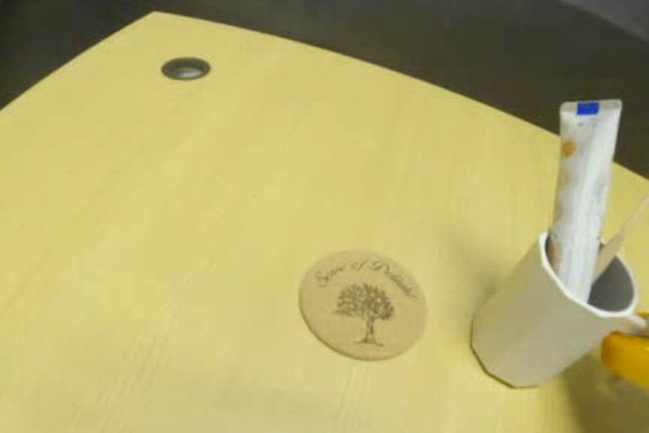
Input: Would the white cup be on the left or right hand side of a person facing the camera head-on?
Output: left
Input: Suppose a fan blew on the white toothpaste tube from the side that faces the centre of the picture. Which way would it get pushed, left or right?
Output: right
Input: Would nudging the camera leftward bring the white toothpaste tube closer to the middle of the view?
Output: no
